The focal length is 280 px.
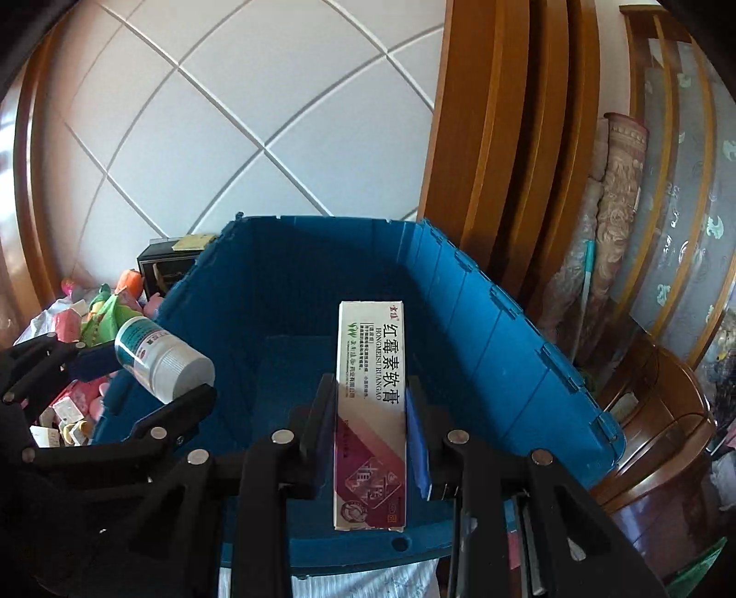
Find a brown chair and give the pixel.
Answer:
(653, 414)

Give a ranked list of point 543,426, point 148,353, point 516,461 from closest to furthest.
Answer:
1. point 516,461
2. point 148,353
3. point 543,426

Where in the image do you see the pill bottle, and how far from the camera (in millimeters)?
[160,362], 104 millimeters

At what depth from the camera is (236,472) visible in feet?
0.211

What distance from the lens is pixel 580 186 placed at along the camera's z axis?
1.952ft

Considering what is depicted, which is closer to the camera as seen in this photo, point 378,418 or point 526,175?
point 378,418

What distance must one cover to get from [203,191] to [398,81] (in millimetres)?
621

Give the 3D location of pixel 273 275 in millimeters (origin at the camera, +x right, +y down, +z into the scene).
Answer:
(-206, -79, 595)

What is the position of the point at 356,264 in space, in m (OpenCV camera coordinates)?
(-0.024, -0.102, 0.616)

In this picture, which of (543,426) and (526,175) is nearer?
(543,426)

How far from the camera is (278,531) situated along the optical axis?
4.4cm

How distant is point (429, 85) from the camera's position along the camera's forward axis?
57.0 centimetres

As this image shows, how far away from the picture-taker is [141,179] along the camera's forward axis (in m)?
0.595

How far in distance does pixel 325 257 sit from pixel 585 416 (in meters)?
0.542

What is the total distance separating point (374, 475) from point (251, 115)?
81.3 centimetres

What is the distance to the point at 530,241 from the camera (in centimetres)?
68.9

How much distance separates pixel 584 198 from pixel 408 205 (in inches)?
22.78

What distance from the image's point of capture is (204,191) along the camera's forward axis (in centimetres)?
66.6

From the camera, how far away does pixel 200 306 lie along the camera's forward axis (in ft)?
0.981
